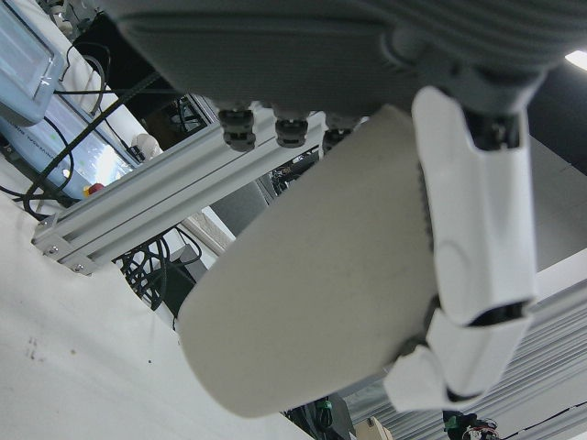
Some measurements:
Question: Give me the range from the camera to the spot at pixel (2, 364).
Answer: 31 centimeters

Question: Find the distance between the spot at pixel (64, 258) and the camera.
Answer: 42 centimeters

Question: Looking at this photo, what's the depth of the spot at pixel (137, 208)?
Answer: 41 centimeters

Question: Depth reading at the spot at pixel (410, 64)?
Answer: 8 centimeters

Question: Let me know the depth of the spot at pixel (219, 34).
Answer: 8 centimeters

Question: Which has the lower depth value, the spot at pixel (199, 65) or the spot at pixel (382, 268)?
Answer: the spot at pixel (199, 65)

